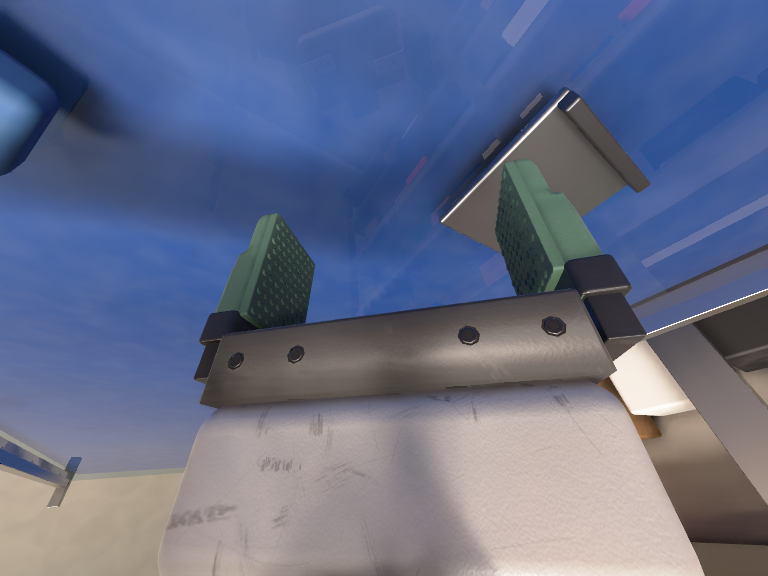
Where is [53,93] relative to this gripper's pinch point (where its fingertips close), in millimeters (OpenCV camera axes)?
(-169, -67, 9)

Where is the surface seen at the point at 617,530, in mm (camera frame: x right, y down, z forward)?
(34, 35, 40)

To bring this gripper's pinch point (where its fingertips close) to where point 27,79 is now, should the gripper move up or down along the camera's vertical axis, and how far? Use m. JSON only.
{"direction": "up", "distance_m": 0.068}

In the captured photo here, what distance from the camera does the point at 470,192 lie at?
0.700 feet

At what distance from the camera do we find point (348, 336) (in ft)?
0.228

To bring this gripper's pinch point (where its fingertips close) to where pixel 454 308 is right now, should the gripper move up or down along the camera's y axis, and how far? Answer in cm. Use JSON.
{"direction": "down", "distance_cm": 3.6}

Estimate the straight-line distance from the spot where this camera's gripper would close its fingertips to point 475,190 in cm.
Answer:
11.7

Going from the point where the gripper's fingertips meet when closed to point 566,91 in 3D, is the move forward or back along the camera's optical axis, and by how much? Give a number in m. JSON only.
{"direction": "forward", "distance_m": 0.036}

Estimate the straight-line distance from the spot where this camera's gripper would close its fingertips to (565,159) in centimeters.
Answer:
16.0

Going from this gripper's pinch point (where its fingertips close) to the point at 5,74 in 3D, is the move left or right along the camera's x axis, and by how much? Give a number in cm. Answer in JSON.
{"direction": "left", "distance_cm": 17.3}

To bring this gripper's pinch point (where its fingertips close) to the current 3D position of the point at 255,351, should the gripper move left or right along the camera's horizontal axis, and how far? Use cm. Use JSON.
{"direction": "left", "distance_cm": 3.8}

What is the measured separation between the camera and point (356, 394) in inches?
2.48

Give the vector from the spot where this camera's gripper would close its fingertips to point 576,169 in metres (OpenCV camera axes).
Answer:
(0.142, -0.059, 0.079)

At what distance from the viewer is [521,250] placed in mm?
96

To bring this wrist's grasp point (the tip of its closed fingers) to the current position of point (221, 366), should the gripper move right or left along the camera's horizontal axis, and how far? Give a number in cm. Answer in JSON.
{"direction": "left", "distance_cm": 4.8}

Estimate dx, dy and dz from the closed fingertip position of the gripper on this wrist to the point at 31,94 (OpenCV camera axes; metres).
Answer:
(-0.169, -0.060, 0.000)

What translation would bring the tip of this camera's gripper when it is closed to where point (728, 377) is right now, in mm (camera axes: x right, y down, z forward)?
(765, 230, 480)

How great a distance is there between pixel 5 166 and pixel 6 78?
0.167 ft
